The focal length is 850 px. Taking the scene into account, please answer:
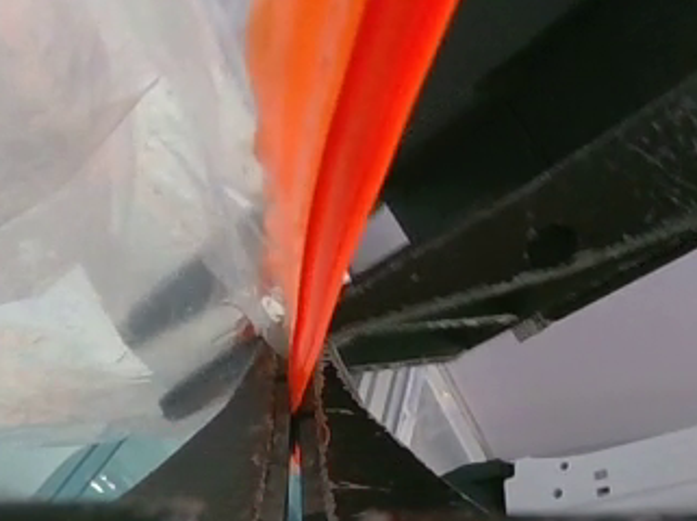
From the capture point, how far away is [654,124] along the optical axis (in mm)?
138

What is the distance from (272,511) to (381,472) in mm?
13

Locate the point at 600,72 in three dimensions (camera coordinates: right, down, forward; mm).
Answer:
(42, -32, 145)

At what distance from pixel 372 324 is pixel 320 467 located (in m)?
0.071

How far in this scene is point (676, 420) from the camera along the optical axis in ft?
2.675

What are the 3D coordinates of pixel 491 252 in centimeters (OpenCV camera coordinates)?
(2.5, -0.2, 15.2)

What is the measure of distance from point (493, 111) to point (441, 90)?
0.010 meters

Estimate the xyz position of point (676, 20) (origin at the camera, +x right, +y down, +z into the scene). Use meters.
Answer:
(0.053, -0.039, 0.139)

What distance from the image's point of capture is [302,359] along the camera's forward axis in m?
0.120

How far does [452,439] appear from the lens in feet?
2.864

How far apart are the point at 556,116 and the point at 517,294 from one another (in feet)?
0.113

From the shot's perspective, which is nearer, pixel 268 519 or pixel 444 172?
pixel 268 519

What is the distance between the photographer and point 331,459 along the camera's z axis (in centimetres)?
9.2

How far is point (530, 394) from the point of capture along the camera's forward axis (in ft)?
2.862

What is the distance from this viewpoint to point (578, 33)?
0.477ft

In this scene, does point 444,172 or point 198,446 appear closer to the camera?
point 198,446

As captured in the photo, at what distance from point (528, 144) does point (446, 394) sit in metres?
0.754

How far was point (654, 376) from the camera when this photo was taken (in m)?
0.806

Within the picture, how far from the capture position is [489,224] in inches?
5.90

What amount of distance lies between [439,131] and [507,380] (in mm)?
748
